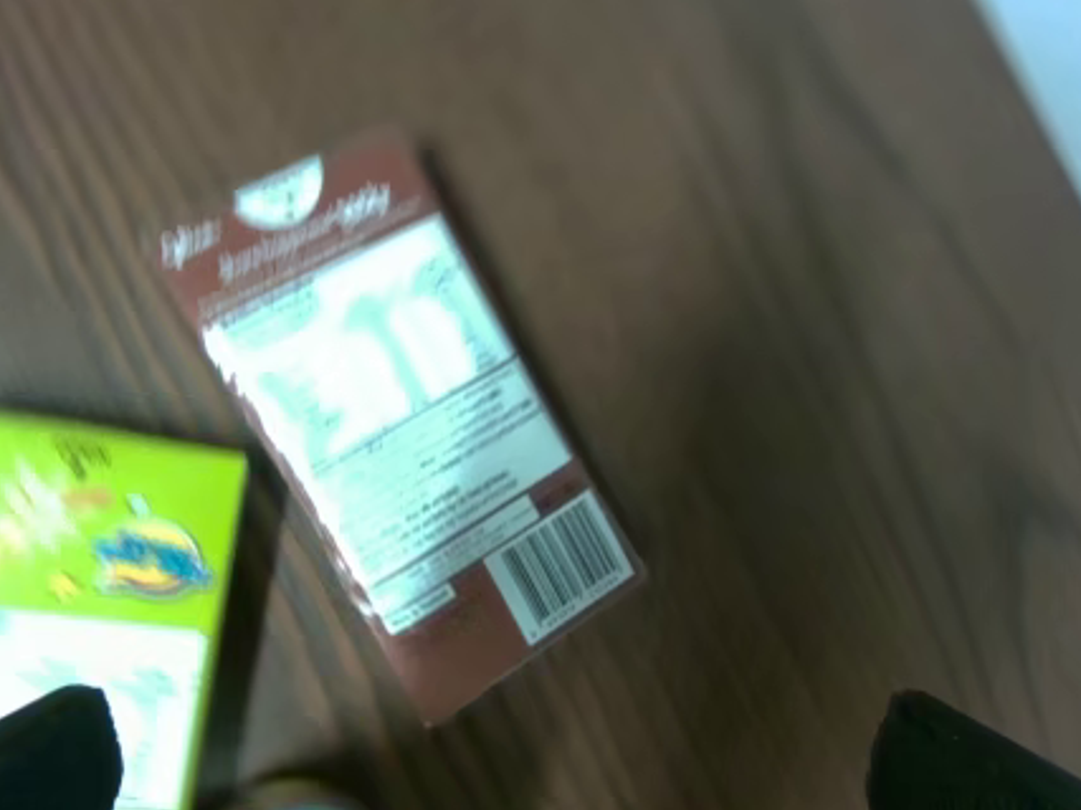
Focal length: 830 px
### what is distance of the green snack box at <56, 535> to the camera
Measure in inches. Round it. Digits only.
8

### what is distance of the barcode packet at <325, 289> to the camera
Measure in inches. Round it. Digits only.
9

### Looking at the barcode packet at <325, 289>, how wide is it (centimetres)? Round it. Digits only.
7

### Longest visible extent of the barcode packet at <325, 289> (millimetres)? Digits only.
148

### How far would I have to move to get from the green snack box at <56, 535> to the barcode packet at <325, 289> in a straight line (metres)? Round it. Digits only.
0.09

